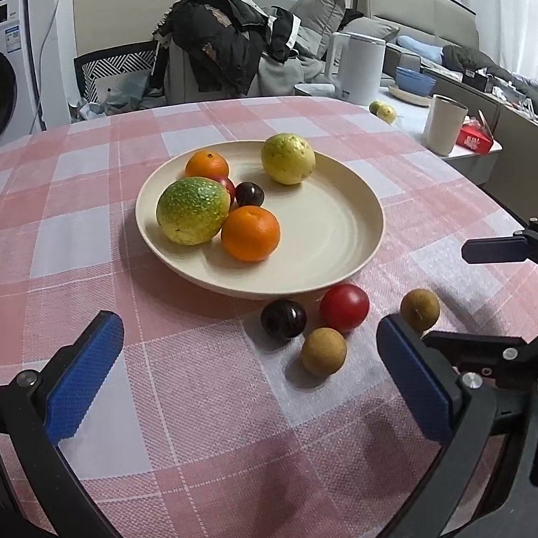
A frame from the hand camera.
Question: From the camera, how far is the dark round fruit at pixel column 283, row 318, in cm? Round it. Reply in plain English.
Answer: The distance from the camera to the dark round fruit at pixel column 283, row 318 is 19 centimetres.

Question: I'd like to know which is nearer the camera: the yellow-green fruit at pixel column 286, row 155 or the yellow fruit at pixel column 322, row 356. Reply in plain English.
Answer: The yellow-green fruit at pixel column 286, row 155 and the yellow fruit at pixel column 322, row 356 differ in depth, and the closer of them is the yellow fruit.

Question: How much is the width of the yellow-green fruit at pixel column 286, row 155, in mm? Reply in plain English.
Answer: The span of the yellow-green fruit at pixel column 286, row 155 from edge to edge is 59 millimetres.

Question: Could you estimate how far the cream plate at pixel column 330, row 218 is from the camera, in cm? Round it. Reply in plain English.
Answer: Looking through the camera, the cream plate at pixel column 330, row 218 is about 31 centimetres away.

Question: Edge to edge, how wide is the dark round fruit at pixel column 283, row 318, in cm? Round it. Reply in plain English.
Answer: Edge to edge, the dark round fruit at pixel column 283, row 318 spans 3 centimetres.

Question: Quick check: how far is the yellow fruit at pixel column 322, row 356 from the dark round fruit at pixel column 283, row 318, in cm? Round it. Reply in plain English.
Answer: Going straight from the yellow fruit at pixel column 322, row 356 to the dark round fruit at pixel column 283, row 318 covers 4 centimetres.

